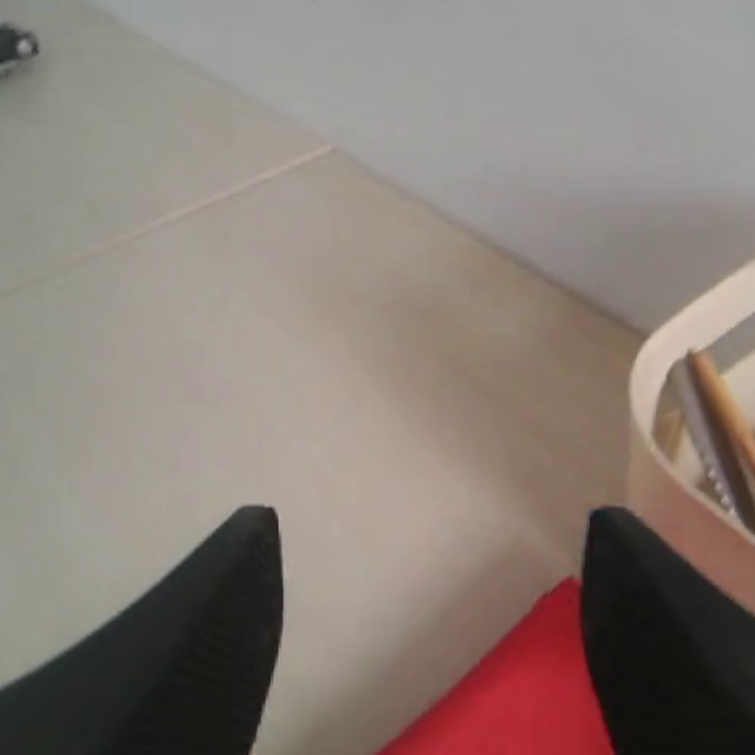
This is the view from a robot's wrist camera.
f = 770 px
Side of the gripper the red cloth at (x=524, y=700) is on (as seen in the image): right
best vertical move in the frame to get closer to the red cloth at (x=524, y=700): down
